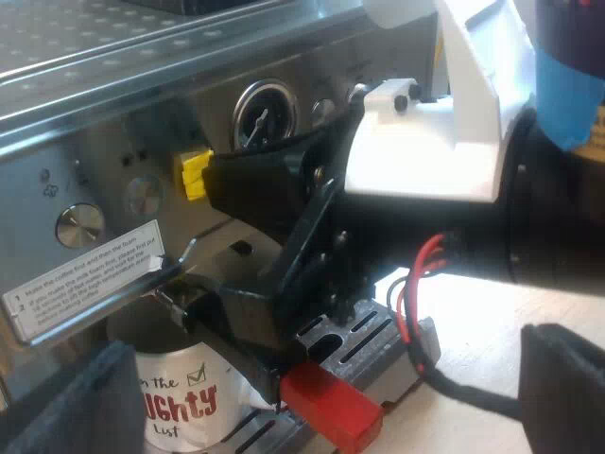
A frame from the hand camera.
Give me the range from the camera to the surface at (129, 77).
(A) 132 mm (B) 76 mm (C) 44 mm (D) 230 mm
D
i need the depth for the surface at (517, 61)
(A) 109 mm (B) 355 mm (C) 196 mm
C
Tell me the distance between the camera and the surface at (11, 431).
(A) 115 mm (B) 79 mm
B
If I'm looking through this camera, how far away is the surface at (160, 150)?
(A) 39 mm (B) 133 mm (C) 247 mm (D) 72 mm
C
Which is closer to where the photo was taken from, the surface at (518, 276) or the surface at (221, 416)?
(A) the surface at (221, 416) (B) the surface at (518, 276)
B
